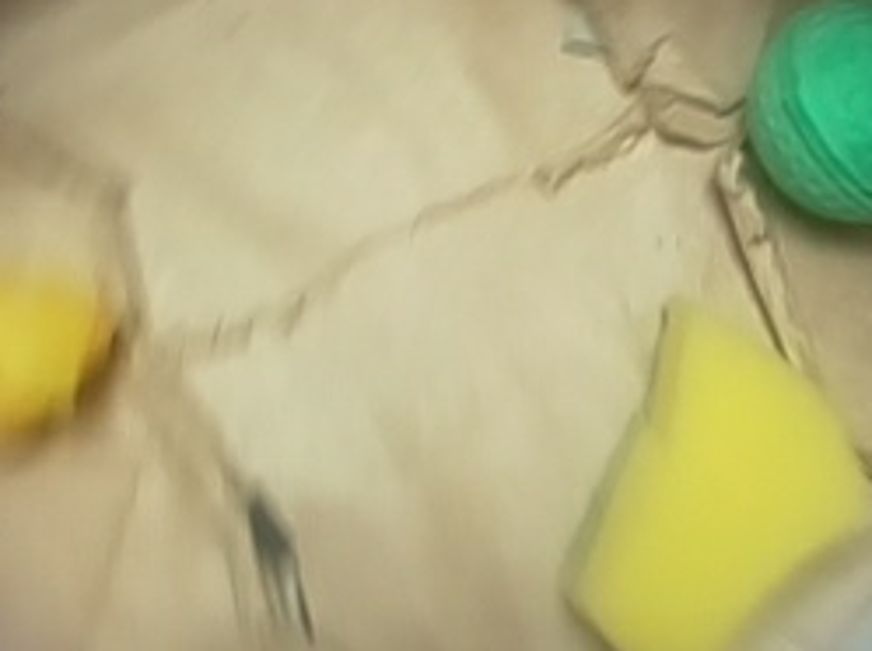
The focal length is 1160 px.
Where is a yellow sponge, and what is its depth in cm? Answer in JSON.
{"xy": [716, 498], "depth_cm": 19.5}
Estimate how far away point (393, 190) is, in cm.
22.4
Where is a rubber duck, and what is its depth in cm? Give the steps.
Position in the image: (12, 355)
Edges: (17, 260), (17, 446)
Apparent size = 446 − 260 = 186 px
Physical size ≈ 3.4 cm
Depth = focal length × physical size ÷ apparent size = 1160 × 3.4 ÷ 186 = 21.2 cm
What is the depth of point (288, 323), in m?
0.219
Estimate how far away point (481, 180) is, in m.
0.224
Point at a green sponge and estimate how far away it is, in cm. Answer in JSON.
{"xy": [866, 110], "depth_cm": 19.5}
